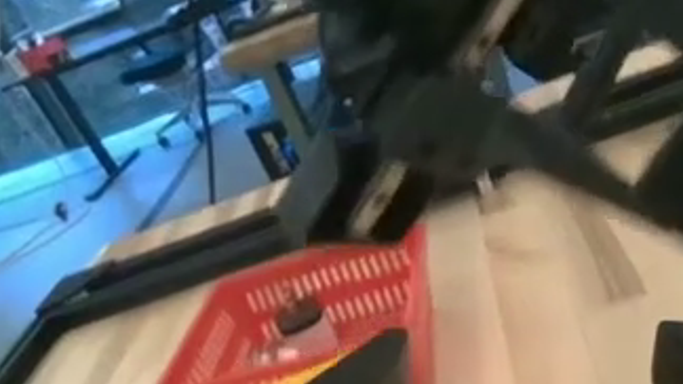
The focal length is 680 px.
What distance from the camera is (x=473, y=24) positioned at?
0.200 metres

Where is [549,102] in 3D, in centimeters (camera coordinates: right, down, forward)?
(19.7, -8.6, 62.9)

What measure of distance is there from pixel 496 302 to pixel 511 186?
0.158 metres

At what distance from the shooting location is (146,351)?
1.911 ft

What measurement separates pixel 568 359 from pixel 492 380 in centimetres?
4.3

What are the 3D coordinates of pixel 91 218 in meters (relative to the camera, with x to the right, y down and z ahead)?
(-1.478, 0.170, 4.516)

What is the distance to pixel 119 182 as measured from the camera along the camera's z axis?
5034mm

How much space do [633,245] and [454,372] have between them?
14.2 centimetres

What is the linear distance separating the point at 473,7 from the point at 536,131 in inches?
1.71

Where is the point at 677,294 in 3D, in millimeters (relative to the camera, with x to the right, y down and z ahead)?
(187, 57, 352)

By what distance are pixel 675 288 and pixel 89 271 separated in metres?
0.592

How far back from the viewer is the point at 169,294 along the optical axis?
66.2 cm

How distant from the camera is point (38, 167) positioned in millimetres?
5076

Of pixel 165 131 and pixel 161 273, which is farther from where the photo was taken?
pixel 165 131

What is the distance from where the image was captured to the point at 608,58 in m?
0.532

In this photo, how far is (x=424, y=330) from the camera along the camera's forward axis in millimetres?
388

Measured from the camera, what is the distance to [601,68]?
1.768 feet

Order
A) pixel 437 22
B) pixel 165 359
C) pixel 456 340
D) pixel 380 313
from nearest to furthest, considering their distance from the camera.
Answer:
1. pixel 437 22
2. pixel 456 340
3. pixel 380 313
4. pixel 165 359

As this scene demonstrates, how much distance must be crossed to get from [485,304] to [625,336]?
4.05 inches

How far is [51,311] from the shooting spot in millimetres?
698

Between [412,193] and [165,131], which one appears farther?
[165,131]

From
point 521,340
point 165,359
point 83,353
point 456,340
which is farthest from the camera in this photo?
point 83,353
